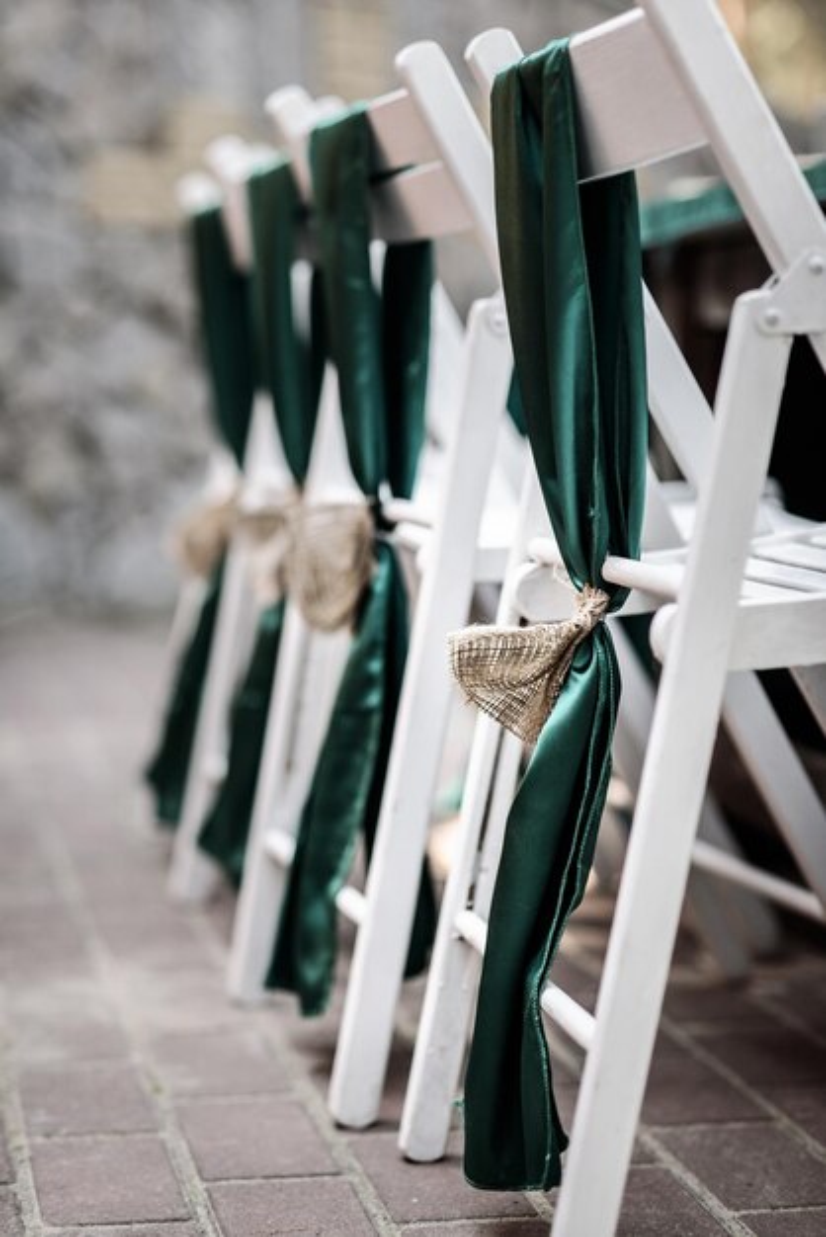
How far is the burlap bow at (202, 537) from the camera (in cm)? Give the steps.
Endpoints: (230, 494), (190, 574)
True size ≈ 17.5 cm
Size in the image = √((230 - 190)² + (574 - 494)²) = 89 px
Focal length ≈ 1720 px
Distance from the camera = focal length · true size / size in the image = 1720 · 17.5 / 89 = 338.2 cm
